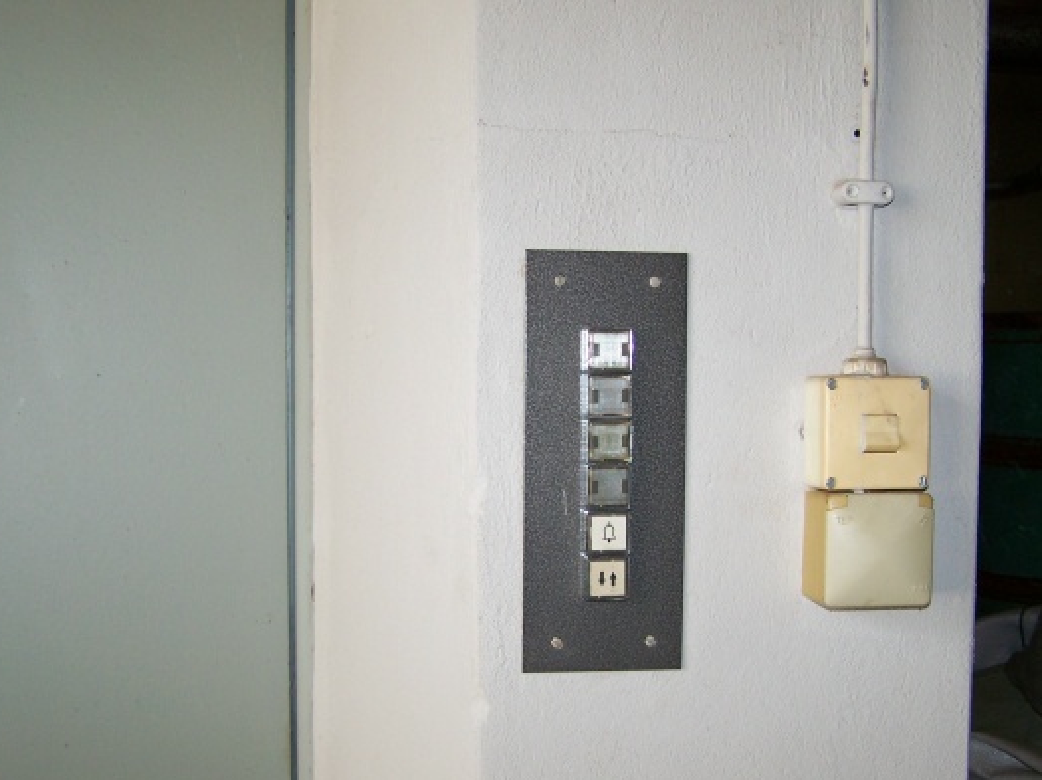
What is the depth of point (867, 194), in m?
0.82
